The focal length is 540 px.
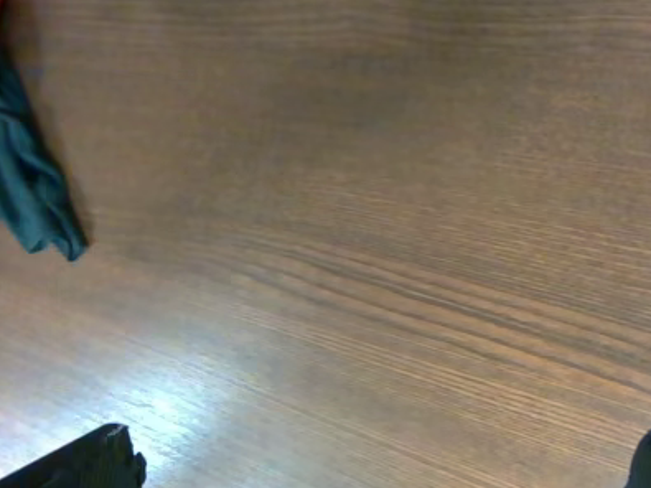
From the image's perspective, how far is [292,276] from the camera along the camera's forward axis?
352 millimetres

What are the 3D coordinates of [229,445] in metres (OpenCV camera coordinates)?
(-0.063, 0.136, 0.365)

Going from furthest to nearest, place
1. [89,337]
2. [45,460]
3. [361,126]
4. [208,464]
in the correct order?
[89,337], [208,464], [361,126], [45,460]

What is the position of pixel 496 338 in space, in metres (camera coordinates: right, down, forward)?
(0.093, 0.051, 0.280)

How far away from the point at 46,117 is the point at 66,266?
0.14 m

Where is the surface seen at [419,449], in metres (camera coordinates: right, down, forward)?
(0.053, 0.116, 0.296)

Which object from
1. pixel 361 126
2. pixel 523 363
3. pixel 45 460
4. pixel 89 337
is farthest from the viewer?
pixel 89 337

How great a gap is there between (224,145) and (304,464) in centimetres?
22.3

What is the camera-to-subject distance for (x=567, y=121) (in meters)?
0.27

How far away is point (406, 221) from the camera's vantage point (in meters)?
0.31

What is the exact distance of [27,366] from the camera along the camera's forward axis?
0.48 meters

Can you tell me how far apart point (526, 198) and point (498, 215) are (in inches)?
0.68

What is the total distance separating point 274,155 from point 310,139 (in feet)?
0.10

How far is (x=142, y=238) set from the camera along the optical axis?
1.398ft

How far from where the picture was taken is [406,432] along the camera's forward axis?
0.30 m

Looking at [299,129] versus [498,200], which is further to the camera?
[299,129]

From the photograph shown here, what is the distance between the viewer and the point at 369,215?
327 millimetres

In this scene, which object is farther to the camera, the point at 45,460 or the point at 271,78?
the point at 271,78

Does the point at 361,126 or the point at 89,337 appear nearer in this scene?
the point at 361,126

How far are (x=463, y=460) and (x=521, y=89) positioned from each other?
0.677 feet

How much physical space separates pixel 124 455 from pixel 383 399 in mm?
233

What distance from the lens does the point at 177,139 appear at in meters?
0.42

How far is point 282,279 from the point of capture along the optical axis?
13.99 inches
